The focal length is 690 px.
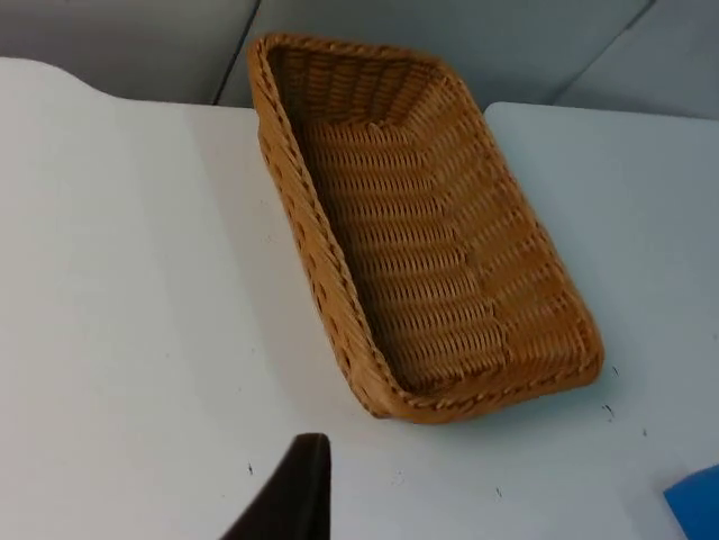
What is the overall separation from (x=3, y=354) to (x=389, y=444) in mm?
232

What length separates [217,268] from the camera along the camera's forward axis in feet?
1.50

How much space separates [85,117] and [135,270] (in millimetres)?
123

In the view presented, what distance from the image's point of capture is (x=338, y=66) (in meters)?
0.55

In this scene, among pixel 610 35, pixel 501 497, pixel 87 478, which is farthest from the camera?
pixel 610 35

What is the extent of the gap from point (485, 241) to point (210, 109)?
0.24 metres

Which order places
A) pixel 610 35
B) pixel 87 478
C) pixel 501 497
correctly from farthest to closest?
pixel 610 35 → pixel 501 497 → pixel 87 478

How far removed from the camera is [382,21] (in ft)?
1.99

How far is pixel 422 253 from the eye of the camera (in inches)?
21.45

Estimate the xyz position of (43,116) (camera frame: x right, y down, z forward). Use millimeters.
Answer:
(-210, -109, 457)

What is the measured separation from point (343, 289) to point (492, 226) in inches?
7.16

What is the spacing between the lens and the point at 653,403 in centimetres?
59.4

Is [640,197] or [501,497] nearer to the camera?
[501,497]

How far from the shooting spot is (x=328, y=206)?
0.53 metres

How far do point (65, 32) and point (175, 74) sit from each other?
95mm

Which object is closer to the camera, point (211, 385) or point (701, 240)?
point (211, 385)

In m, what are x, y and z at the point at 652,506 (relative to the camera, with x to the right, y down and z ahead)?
(0.220, 0.171, 0.531)

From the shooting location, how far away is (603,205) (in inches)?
28.27

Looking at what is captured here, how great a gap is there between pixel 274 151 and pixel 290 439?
7.99 inches

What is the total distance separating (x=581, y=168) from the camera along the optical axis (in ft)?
2.42

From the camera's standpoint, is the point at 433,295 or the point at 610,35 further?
the point at 610,35

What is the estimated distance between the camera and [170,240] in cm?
45.1

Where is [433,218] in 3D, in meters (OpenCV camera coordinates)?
(0.058, -0.053, 0.572)
